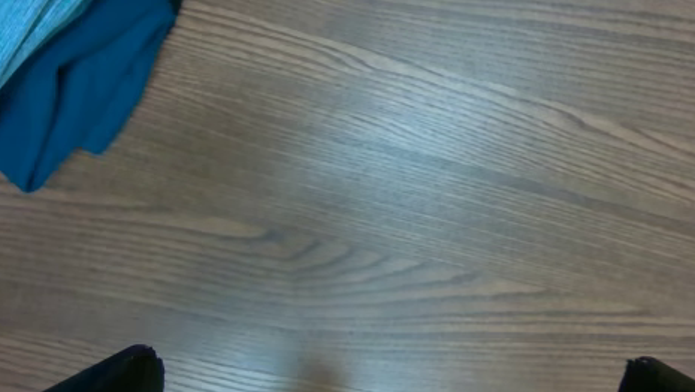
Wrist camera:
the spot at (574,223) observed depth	42.5 centimetres
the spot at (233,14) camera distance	39.2 centimetres
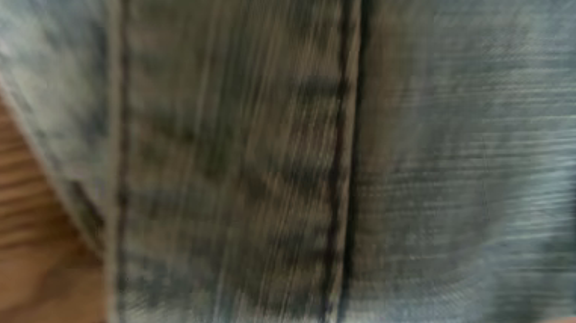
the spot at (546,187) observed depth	9.7 centimetres
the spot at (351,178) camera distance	9.6 centimetres
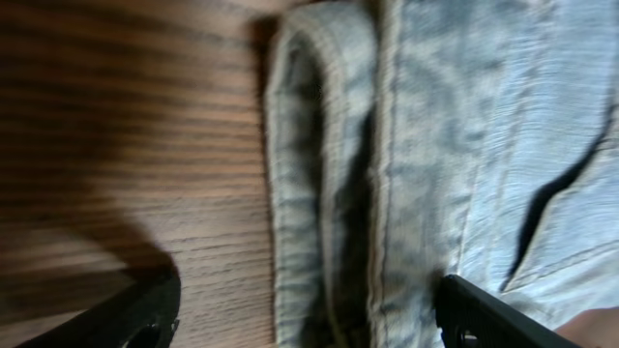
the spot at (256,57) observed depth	8.0 centimetres
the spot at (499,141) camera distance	10.6 centimetres
